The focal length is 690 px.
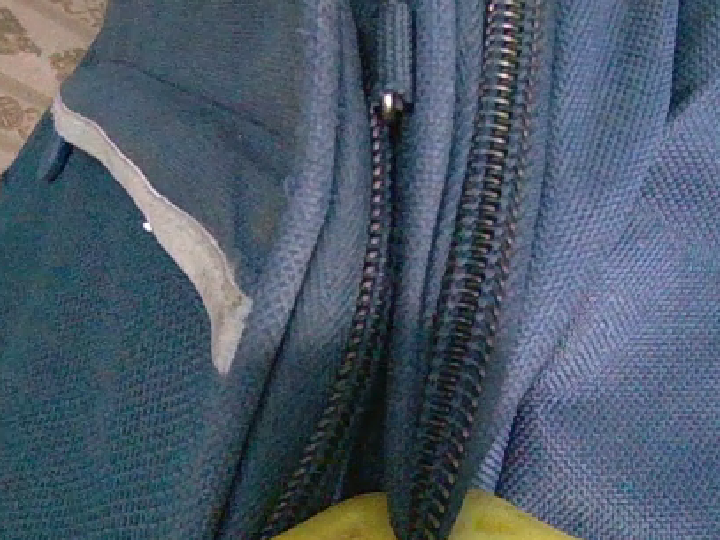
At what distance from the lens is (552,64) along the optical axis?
0.088 meters

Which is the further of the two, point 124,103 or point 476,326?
point 124,103

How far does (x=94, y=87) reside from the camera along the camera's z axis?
131mm

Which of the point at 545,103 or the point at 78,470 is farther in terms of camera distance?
the point at 78,470

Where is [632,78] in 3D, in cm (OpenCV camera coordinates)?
(3.8, -2.7, 9.3)

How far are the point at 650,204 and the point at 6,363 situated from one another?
0.434 feet

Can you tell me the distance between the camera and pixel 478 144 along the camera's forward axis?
8.1 centimetres

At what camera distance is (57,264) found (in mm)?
145

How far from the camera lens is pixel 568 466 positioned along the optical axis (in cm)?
9.1

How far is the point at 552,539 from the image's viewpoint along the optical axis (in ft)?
0.244

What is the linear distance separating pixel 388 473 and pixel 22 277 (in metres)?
0.116

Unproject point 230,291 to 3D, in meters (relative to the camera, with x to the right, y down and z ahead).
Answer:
(-0.015, 0.002, 0.082)

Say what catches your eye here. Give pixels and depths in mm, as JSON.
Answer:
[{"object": "backpack", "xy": [685, 298], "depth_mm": 100}]

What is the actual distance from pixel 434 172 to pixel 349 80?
0.049 ft

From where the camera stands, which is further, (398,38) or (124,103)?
(124,103)

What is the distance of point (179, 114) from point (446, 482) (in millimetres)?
68

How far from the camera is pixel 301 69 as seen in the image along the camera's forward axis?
0.270 ft

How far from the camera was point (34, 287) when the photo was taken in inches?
6.00
